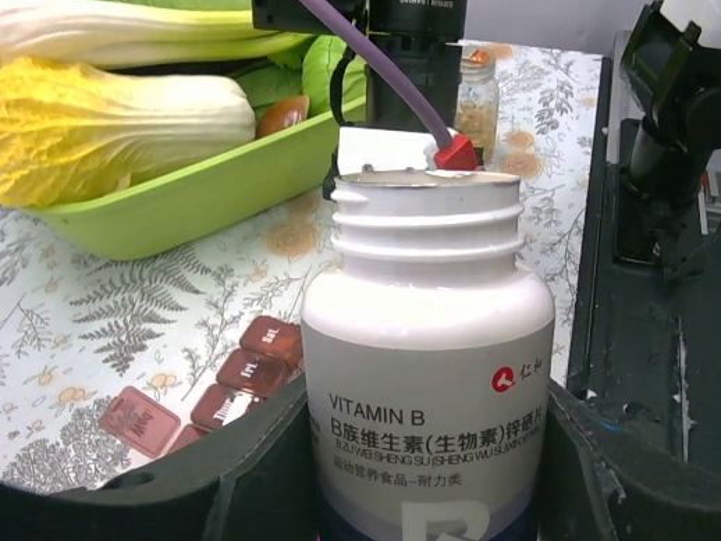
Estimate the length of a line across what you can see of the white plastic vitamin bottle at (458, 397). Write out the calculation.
Real size: about 4.4 cm
Opposite edges: (309, 397), (546, 397)
Size in the image = 546 - 309 = 237 px
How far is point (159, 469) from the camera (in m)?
0.080
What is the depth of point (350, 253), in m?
0.093
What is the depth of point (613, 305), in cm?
40.9
